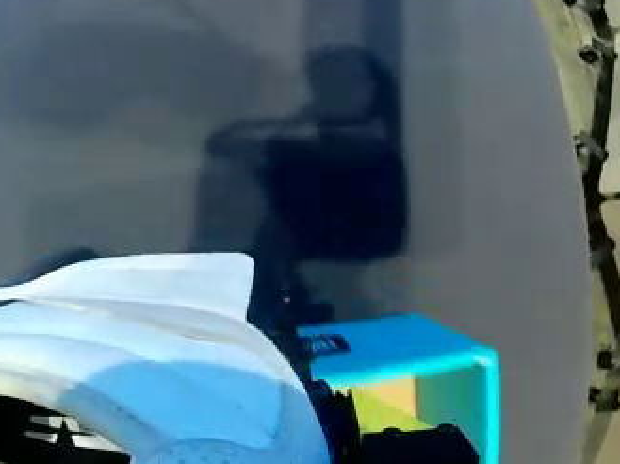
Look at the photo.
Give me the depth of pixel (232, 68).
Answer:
Maybe 0.352 m.
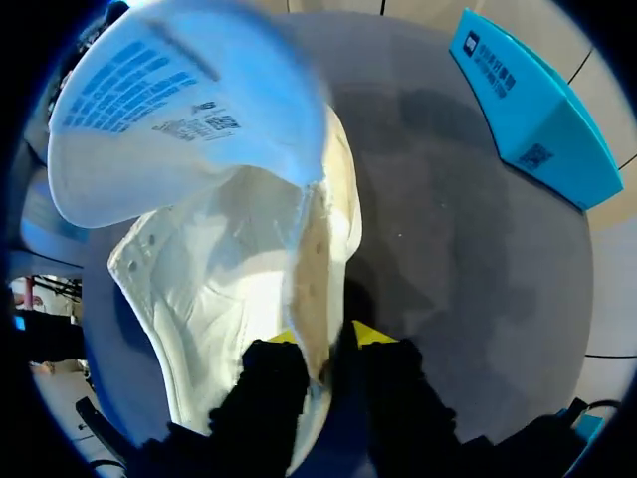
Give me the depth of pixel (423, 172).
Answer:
Maybe 0.184 m.
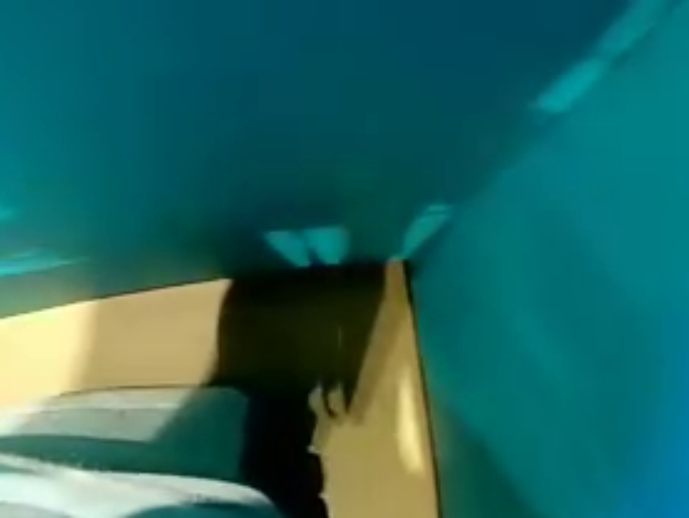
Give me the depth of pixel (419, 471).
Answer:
Maybe 0.142 m.
